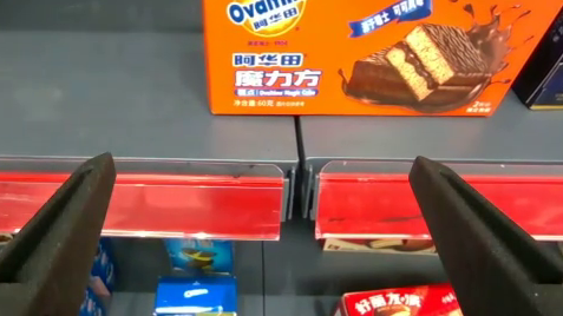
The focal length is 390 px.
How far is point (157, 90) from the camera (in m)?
0.257
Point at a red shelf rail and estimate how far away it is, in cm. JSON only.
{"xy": [157, 203], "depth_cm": 21.6}
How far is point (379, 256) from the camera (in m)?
0.624
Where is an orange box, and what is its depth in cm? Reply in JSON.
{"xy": [370, 38], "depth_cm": 19.6}
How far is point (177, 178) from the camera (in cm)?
20.9
